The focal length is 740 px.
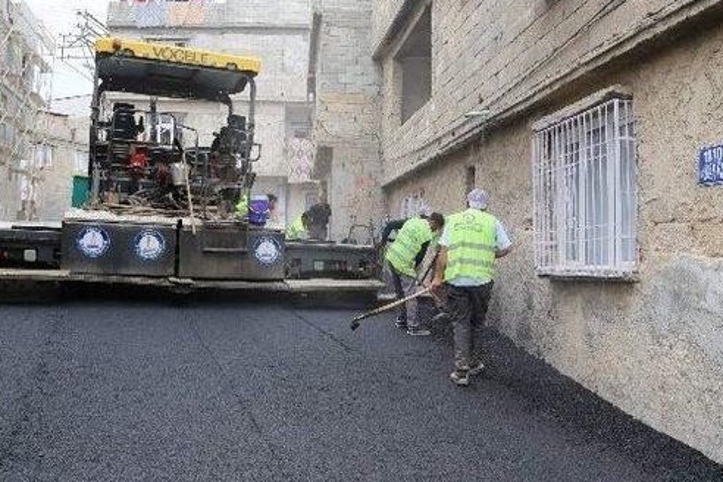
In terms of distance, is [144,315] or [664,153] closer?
[664,153]

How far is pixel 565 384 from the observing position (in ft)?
18.8

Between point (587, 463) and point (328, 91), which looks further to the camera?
point (328, 91)

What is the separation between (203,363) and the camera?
5.61 m

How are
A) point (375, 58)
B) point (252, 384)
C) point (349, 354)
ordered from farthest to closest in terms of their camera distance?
point (375, 58), point (349, 354), point (252, 384)

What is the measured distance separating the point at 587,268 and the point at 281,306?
420cm

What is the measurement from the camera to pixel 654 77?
190 inches

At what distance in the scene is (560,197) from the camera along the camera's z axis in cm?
617

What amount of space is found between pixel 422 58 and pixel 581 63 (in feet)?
30.8

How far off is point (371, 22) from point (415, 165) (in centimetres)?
589

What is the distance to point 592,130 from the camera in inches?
225

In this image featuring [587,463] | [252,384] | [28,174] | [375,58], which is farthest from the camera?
[28,174]

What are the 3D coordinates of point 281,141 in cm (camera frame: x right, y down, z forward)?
(-338, -418, 3116)

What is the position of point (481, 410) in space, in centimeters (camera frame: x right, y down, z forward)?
(80, 113, 499)

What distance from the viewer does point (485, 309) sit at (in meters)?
6.01

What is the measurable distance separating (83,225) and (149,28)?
26.9m

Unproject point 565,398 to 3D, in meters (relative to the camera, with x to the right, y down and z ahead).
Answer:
(1.45, 1.13, 5.36)

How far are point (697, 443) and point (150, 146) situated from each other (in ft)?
21.5

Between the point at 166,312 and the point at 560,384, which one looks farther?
the point at 166,312

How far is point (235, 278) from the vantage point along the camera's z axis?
8.13 m

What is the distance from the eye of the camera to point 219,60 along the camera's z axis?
8.75 meters

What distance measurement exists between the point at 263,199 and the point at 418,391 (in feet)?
12.8

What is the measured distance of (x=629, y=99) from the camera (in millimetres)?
5139
